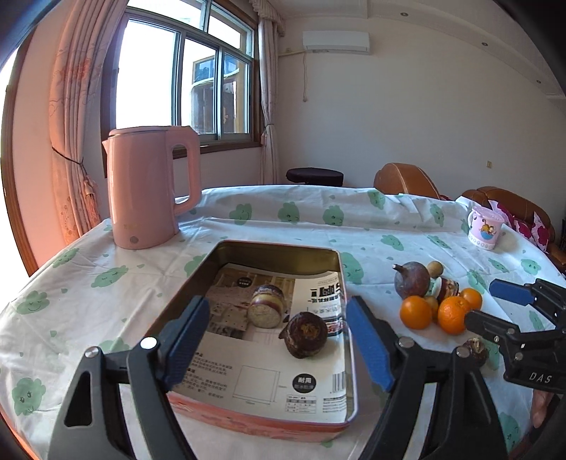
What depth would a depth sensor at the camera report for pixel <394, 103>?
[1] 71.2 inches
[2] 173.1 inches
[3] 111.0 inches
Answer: 1
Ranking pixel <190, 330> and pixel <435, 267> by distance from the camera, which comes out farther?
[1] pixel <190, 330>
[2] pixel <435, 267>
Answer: 2
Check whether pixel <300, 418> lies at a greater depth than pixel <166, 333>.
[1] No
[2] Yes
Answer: 2
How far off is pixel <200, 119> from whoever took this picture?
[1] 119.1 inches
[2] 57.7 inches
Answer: 2
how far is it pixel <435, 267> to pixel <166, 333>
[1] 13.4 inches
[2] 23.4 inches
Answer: 1
